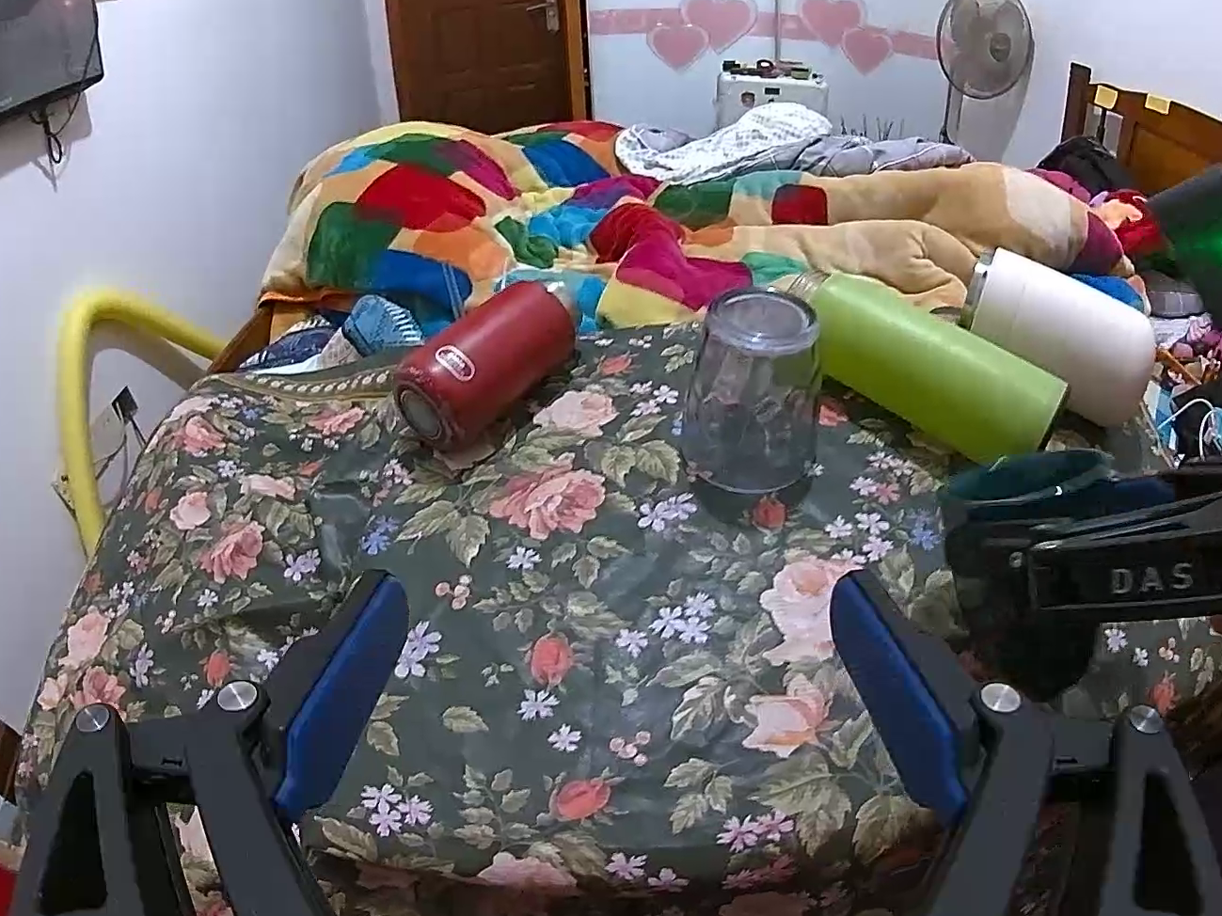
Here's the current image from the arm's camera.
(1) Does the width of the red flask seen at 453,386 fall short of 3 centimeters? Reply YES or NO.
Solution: NO
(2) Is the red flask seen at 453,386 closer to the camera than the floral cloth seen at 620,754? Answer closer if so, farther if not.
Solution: farther
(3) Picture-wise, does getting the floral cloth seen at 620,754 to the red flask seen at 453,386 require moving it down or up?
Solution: up
